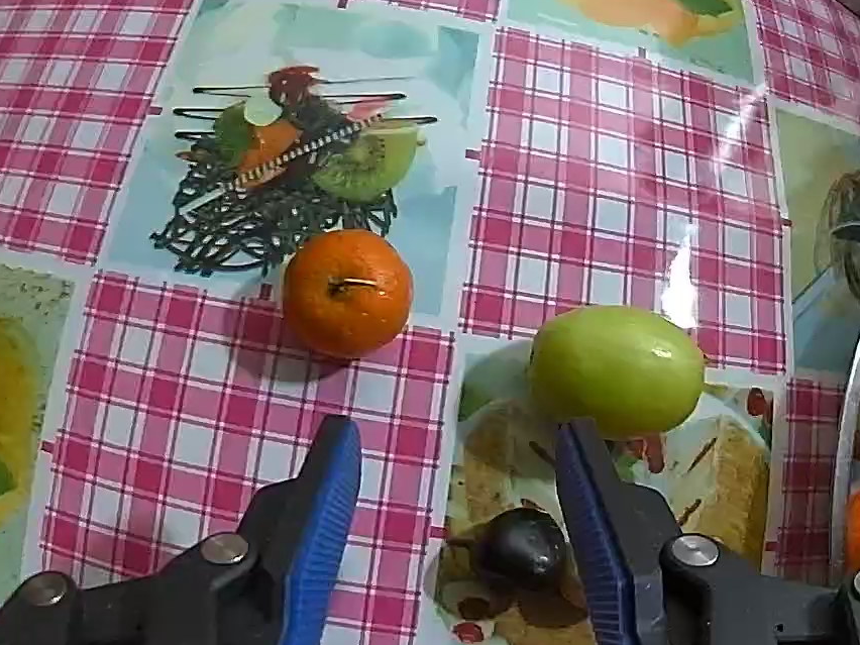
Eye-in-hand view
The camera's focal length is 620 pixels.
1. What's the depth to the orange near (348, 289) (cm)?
16.4
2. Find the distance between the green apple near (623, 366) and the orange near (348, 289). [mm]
76
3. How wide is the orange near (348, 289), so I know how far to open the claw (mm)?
36
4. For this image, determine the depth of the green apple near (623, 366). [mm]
160
